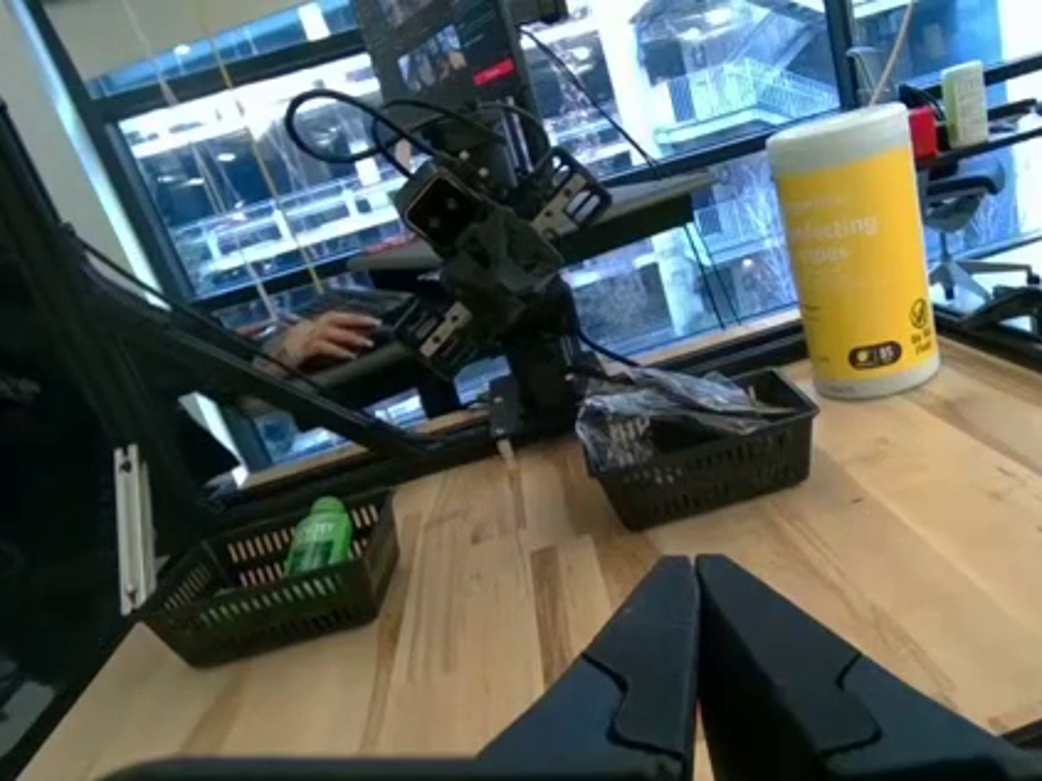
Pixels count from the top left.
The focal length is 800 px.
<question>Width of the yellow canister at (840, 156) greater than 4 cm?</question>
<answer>yes</answer>
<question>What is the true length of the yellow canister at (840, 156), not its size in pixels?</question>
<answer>21.4 cm</answer>
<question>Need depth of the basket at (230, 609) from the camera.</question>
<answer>50.5 cm</answer>
